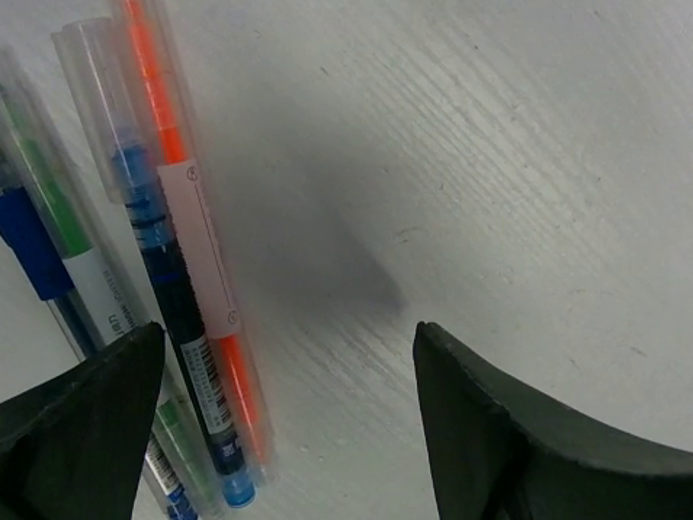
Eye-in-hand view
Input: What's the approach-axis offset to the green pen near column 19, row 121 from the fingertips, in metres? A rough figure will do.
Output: About 0.04 metres.
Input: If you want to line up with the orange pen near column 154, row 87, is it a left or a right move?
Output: That's left.
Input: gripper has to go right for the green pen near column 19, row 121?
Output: no
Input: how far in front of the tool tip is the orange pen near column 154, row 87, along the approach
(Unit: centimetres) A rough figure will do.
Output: 4 centimetres from the fingertips.
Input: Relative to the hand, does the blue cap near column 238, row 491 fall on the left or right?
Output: Left, no doubt.
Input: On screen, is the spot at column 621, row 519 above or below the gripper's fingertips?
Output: In the photo, the spot at column 621, row 519 is below the gripper's fingertips.
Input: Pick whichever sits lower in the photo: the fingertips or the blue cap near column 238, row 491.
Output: The blue cap near column 238, row 491 is lower in the photo.
